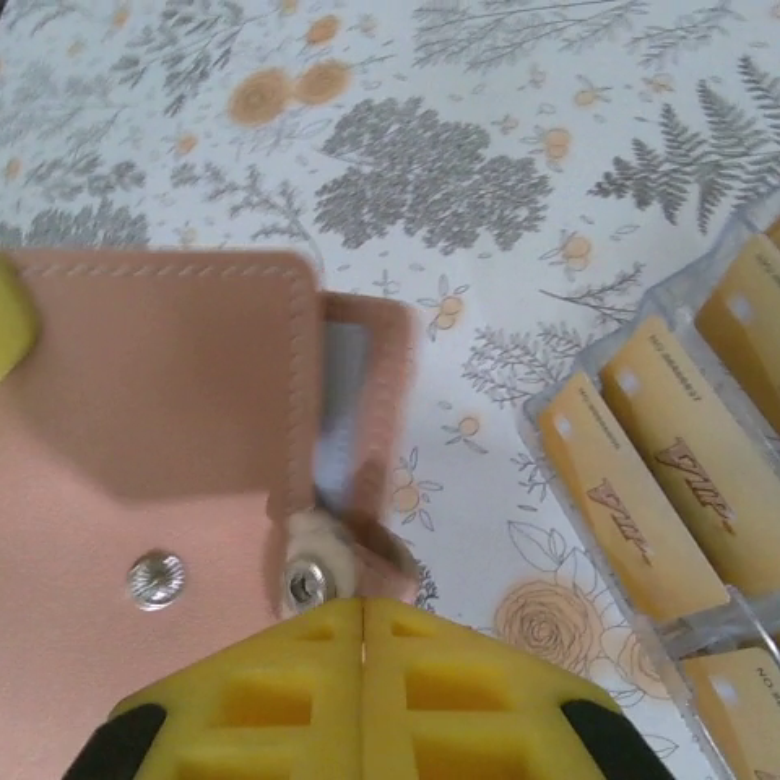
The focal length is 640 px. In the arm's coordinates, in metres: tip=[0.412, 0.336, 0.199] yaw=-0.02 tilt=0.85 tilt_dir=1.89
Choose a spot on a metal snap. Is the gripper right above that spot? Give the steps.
Metal snap: pixel (158, 572)
Spot straight below the gripper: (516, 620)
Error right in the image ≈ -0.023 m
Error up in the image ≈ 0.009 m
Image right, in the arm's axes = (cos(yaw), sin(yaw)) = (cos(-0.02), sin(-0.02)) = (1.000, -0.020)
Image up, in the arm's axes = (-sin(yaw), cos(yaw)) = (0.020, 1.000)
Move = error right * image right + error up * image up = -0.023 * (1.000, -0.020) + 0.009 * (0.020, 1.000) = (-0.023, 0.009) m
Target = tip + move = (0.412, 0.336) + (-0.023, 0.009) = (0.389, 0.345) m
Distance to move = sqrt((-0.023)^2 + 0.009^2) = 0.025 m
Lined up (within 0.02 m)? 0.025 >= 0.02, so no
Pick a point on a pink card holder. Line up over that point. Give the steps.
Pink card holder: pixel (129, 507)
Spot straight below the gripper: (516, 620)
Error right in the image ≈ -0.024 m
Error up in the image ≈ 0.017 m
Image right, in the arm's axes = (cos(yaw), sin(yaw)) = (cos(-0.02), sin(-0.02)) = (1.000, -0.020)
Image up, in the arm's axes = (-sin(yaw), cos(yaw)) = (0.020, 1.000)
Move = error right * image right + error up * image up = -0.024 * (1.000, -0.020) + 0.017 * (0.020, 1.000) = (-0.024, 0.017) m
Target = tip + move = (0.412, 0.336) + (-0.024, 0.017) = (0.388, 0.353) m
Distance to move = sqrt((-0.024)^2 + 0.017^2) = 0.029 m
Lined up to begin with (within 0.02 m)? 0.029 >= 0.02, so no
